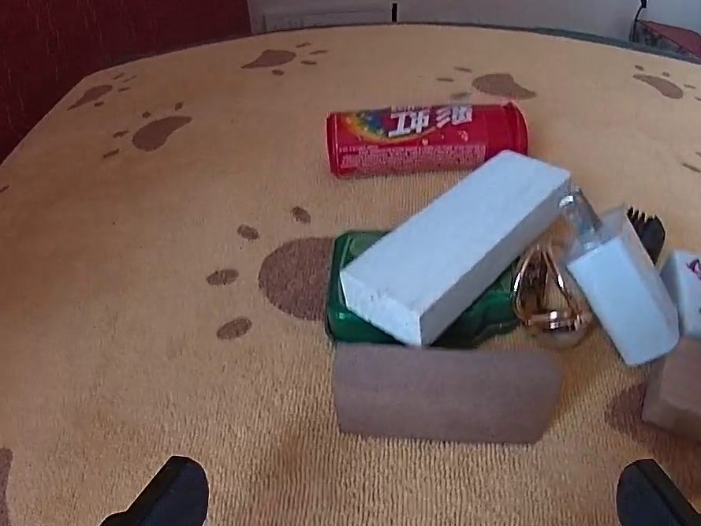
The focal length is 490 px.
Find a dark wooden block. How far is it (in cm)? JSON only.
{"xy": [445, 395], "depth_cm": 12.4}
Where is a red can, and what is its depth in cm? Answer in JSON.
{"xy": [426, 139], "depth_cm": 20.2}
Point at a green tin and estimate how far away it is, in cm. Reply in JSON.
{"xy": [344, 323], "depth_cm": 14.8}
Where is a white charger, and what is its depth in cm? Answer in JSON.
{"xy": [618, 292], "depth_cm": 13.9}
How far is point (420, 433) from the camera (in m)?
0.14
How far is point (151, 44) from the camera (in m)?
0.57
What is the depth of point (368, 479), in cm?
13.3
